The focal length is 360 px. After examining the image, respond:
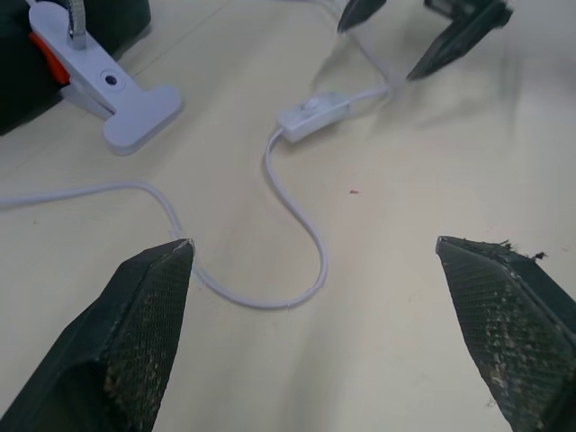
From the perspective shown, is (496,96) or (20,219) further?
(496,96)

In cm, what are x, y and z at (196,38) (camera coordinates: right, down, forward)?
(-9.2, -18.0, 35.4)

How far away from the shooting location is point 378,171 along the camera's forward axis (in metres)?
0.276

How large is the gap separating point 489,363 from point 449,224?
192 millimetres

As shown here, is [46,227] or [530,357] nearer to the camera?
[530,357]

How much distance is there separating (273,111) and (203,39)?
0.411 ft

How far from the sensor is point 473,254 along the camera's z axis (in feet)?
0.270

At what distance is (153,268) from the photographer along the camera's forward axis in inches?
3.00

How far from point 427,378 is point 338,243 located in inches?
3.74

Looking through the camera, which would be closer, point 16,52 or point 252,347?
point 252,347

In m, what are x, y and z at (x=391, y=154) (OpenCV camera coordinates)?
(0.084, -0.051, 0.287)

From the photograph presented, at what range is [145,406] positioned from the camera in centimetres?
6.8

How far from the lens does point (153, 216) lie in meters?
0.241

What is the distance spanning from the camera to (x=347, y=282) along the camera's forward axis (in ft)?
0.738

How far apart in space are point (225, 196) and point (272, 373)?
0.403 feet

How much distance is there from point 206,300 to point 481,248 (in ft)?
0.544

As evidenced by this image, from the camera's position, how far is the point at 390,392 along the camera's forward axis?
19.0cm

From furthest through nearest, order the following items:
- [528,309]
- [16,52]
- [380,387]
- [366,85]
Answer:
[366,85]
[16,52]
[380,387]
[528,309]

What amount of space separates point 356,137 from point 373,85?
7.3 centimetres

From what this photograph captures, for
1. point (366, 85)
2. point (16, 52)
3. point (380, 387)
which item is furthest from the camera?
point (366, 85)

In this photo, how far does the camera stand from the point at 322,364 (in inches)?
7.79

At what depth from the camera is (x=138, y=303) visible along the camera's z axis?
0.067 meters

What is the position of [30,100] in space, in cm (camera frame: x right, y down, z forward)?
(-20.5, -9.3, 27.8)
